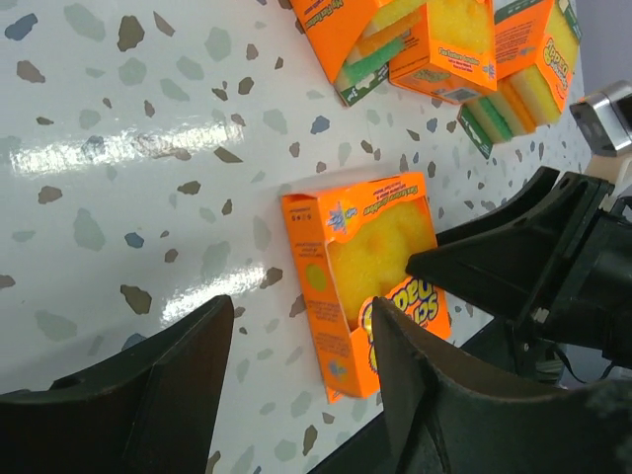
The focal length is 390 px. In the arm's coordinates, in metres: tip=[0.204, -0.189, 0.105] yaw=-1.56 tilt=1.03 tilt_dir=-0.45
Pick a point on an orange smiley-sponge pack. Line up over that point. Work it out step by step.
Orange smiley-sponge pack: pixel (354, 234)
Where the gripper would land: (208, 285)
Error right in the image ≈ 0.078 m
Error up in the image ≈ 0.031 m
Image right, in the arm's axes = (cos(yaw), sin(yaw)) = (cos(-1.56), sin(-1.56)) = (0.011, -1.000)
Image up, in the arm's axes = (-sin(yaw), cos(yaw)) = (1.000, 0.011)
Move = error right · image right + error up · image up = 0.078 · (0.011, -1.000) + 0.031 · (1.000, 0.011) = (0.032, -0.078) m
Goal = tip + move = (0.204, -0.189) + (0.032, -0.078) = (0.236, -0.267) m
Length of the move = √(0.032² + (-0.078)²) = 0.084 m
Lined up before moving (within 0.02 m)? 0.084 ≥ 0.02, so no
